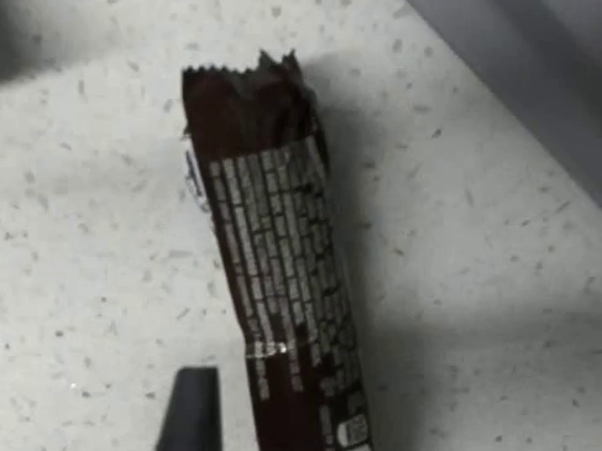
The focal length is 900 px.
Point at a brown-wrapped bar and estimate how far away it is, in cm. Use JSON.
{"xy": [292, 319], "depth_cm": 20.1}
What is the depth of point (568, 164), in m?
0.20
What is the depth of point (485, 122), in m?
0.21
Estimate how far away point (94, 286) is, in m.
0.23
